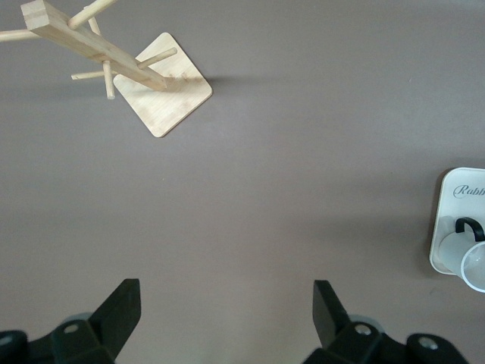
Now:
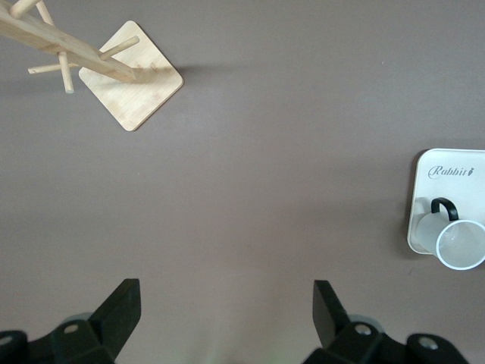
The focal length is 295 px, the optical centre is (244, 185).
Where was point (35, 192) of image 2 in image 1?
[63, 192]
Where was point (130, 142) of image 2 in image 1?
[157, 147]
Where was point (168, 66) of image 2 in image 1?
[199, 76]
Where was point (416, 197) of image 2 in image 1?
[440, 216]
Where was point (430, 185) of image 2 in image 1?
[455, 204]
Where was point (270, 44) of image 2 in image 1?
[299, 58]
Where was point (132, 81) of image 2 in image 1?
[163, 89]
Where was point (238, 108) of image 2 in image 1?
[264, 120]
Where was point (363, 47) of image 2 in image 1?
[391, 64]
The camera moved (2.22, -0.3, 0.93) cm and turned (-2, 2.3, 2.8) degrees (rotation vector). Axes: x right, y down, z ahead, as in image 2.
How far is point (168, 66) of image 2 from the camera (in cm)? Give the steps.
Same point in image 1: (199, 76)
Lens distortion: small
Corrected for the turn = (199, 76) rotated by (2, -2.3, -2.8) degrees = (180, 66)
Parallax in x = 180 − 168 = 12 px
Pixels from centre = 180 − 244 = -64 px
Depth = (focal length × move right − pixels from centre × move ahead) / parallax = (295 × 2.22 − (-64) × 0.93) / 12 = (654.9 − (-59.52)) / 12 = 714.42 / 12 = 59.5 cm
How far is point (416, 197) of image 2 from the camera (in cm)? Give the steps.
Same point in image 1: (440, 216)
Lens distortion: small
Corrected for the turn = (440, 216) rotated by (2, -2.3, -2.8) degrees = (424, 196)
Parallax in x = 424 − 416 = 8 px, too small to triangulate
Depth ≈ 60.0 cm
